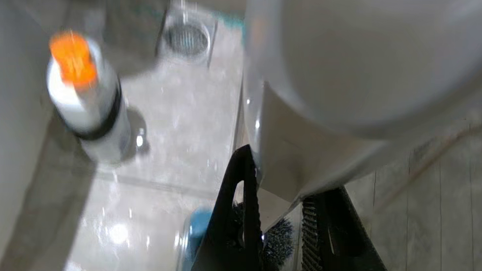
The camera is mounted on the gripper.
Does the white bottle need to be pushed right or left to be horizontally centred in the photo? right
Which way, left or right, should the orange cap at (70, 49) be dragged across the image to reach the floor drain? right
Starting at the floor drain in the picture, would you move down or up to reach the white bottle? down
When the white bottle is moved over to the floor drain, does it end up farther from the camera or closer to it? farther
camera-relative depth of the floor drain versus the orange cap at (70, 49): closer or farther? farther
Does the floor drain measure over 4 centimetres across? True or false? true
